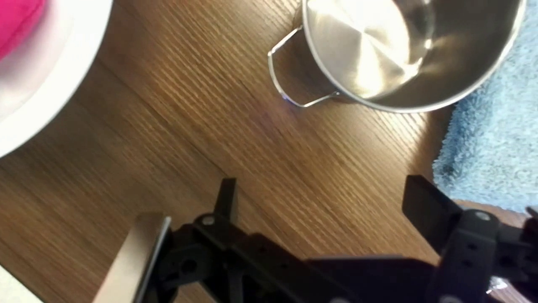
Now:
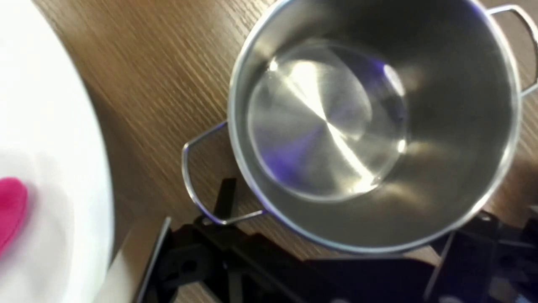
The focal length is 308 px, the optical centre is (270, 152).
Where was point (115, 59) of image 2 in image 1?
out of view
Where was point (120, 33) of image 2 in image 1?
out of view
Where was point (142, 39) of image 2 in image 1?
out of view
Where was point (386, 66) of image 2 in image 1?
out of view
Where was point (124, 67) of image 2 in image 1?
out of view
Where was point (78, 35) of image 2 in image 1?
out of view
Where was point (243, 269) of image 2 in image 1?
on the gripper
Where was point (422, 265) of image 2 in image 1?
on the gripper
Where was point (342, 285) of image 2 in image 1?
on the gripper
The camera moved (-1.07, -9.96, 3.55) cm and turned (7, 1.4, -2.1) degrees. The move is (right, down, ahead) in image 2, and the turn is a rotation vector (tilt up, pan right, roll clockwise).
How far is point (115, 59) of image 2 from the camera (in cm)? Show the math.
In image 1: out of view, so can't triangulate
Depth ≈ 16.3 cm
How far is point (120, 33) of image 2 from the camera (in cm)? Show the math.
In image 1: out of view, so can't triangulate
Depth ≈ 16.3 cm
